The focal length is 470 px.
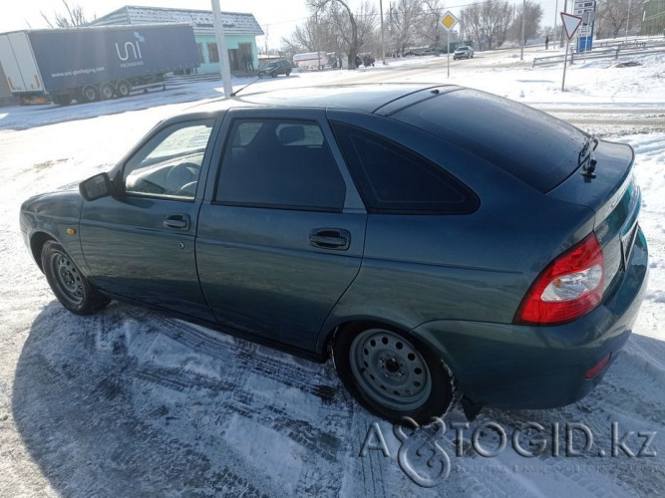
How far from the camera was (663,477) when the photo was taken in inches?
85.8

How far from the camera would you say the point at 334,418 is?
2.73 meters

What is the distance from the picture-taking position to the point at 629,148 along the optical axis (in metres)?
2.90

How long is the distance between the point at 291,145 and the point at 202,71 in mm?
49218

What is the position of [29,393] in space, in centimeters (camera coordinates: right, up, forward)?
(-205, -98, 317)

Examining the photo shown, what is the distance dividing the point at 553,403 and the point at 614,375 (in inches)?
38.0

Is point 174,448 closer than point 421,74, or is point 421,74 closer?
point 174,448

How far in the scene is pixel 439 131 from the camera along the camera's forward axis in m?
2.34

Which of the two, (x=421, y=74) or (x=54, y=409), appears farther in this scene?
(x=421, y=74)

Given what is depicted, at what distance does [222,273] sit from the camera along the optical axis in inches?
113

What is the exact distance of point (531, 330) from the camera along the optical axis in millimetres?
1979

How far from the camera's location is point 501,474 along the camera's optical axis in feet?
7.46

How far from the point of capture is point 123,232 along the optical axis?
333 centimetres

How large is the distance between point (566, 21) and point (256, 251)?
1614 cm

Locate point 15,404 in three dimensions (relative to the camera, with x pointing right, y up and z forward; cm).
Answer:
(-208, -102, 308)

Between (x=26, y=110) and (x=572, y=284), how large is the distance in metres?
31.9

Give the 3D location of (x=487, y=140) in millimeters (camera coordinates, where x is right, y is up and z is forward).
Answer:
(773, 541, 2347)

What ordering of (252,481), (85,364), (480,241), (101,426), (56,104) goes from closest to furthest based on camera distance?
(480,241)
(252,481)
(101,426)
(85,364)
(56,104)

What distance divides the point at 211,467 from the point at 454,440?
130cm

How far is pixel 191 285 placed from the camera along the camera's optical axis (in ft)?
10.1

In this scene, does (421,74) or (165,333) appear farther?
(421,74)

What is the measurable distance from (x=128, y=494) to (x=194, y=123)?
7.29ft

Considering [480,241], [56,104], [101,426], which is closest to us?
[480,241]
